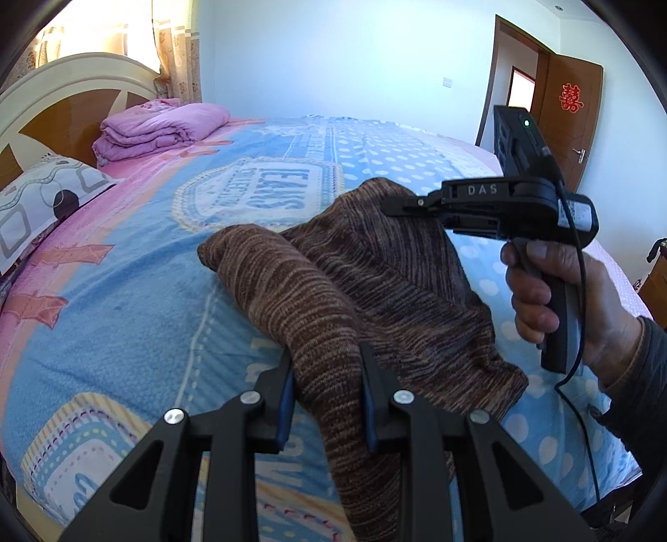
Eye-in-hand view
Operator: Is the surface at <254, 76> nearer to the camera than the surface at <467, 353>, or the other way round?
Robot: The surface at <467, 353>.
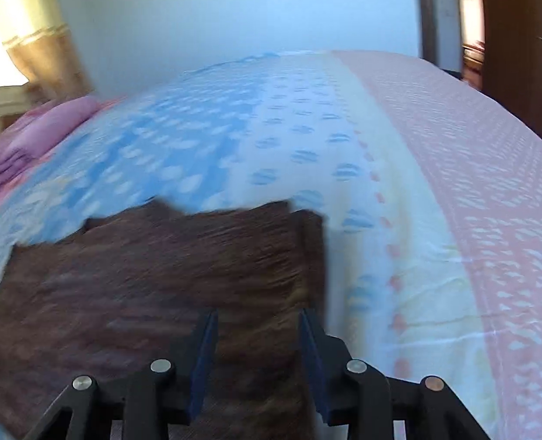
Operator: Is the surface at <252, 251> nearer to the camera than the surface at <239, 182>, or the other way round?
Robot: The surface at <252, 251>.
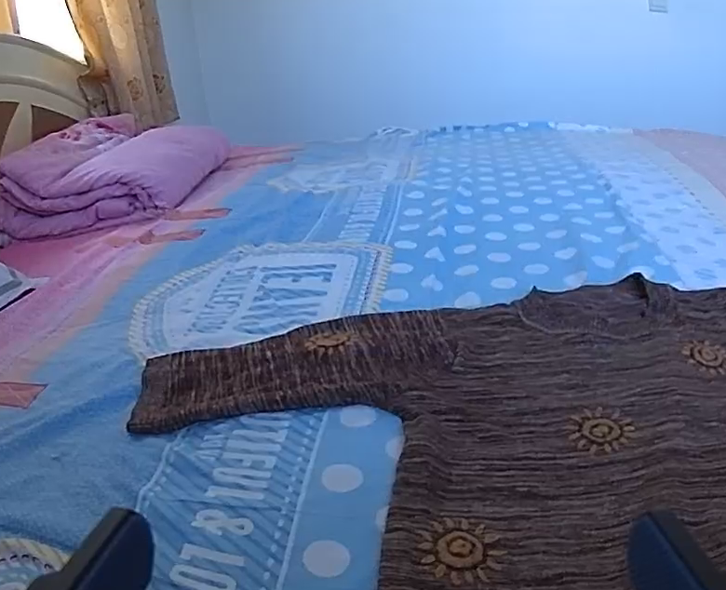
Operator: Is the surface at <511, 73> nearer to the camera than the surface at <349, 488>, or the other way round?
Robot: The surface at <349, 488>.
